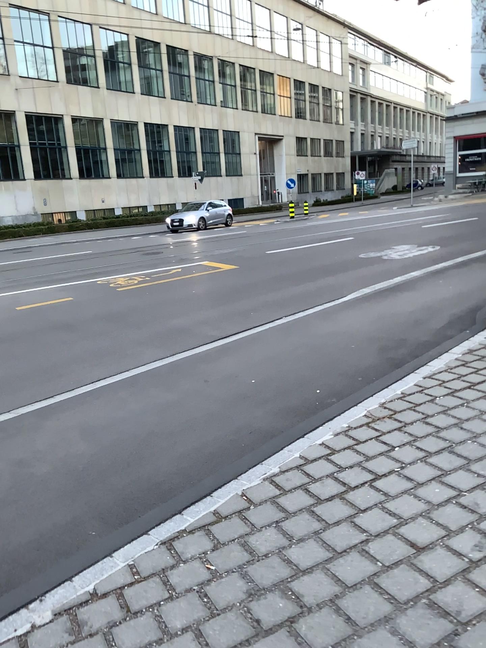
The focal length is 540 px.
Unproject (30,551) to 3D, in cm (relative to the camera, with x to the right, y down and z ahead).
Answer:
(-104, 116, 264)

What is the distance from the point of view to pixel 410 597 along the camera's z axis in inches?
81.1

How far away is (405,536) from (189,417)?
2.03m

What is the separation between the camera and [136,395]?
4.71 metres

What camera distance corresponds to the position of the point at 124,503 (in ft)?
9.76

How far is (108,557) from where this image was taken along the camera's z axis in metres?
2.54

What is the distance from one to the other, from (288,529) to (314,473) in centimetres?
54

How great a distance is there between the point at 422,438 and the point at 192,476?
1432 millimetres

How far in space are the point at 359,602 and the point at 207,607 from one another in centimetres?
60

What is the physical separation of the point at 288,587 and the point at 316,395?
217cm

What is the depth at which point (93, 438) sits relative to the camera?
12.8 feet

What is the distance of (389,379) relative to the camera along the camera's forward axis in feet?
14.5

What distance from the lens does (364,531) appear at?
8.16 ft

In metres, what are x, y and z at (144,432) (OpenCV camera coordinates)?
(-0.71, 0.84, 3.90)

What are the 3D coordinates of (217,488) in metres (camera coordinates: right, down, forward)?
(-0.14, 0.97, 3.05)

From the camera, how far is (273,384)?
4.57m

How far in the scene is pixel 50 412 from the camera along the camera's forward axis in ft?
15.0

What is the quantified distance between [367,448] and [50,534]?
1.86 meters
